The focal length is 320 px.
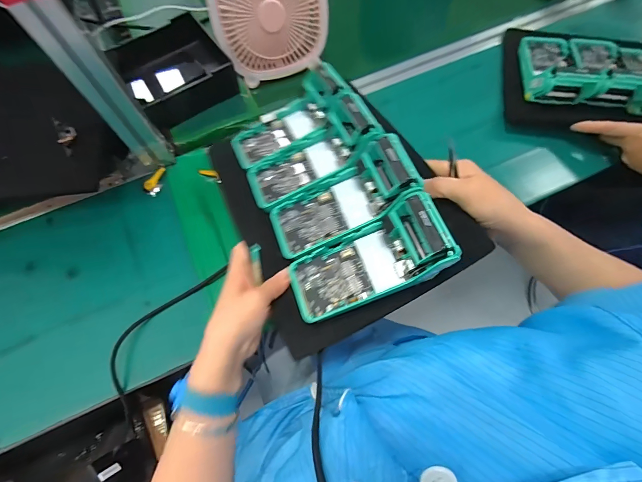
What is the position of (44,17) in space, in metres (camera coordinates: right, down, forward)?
(-0.262, -0.212, 0.302)

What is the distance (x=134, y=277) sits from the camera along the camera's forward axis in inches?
17.23

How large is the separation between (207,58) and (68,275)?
459 mm

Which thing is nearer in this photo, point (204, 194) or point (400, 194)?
point (400, 194)

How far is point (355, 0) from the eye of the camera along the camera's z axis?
5.268 ft

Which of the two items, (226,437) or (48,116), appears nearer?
(226,437)

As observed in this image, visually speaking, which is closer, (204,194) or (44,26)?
(44,26)

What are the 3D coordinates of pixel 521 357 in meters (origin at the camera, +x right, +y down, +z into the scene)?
(0.141, 0.082, 0.225)

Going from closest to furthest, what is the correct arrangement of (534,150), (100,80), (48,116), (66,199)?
(100,80), (48,116), (66,199), (534,150)

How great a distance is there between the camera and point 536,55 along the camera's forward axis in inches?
22.31

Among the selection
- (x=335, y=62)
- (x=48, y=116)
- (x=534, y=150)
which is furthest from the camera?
(x=335, y=62)

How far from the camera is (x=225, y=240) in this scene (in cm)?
46.2

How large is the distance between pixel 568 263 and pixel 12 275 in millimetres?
701

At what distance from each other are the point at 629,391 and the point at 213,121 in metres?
0.585

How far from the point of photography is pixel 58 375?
392 millimetres

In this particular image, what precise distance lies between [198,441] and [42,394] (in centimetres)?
24.0

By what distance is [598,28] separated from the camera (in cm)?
74.3

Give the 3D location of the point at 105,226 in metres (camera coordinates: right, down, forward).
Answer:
(-0.322, -0.022, 0.475)

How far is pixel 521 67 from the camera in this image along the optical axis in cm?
56.3

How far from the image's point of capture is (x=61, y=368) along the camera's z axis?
394 mm

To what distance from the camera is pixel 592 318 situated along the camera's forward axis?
227 mm

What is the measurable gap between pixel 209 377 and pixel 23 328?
11.22 inches

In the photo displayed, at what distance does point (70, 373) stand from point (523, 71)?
32.25 inches
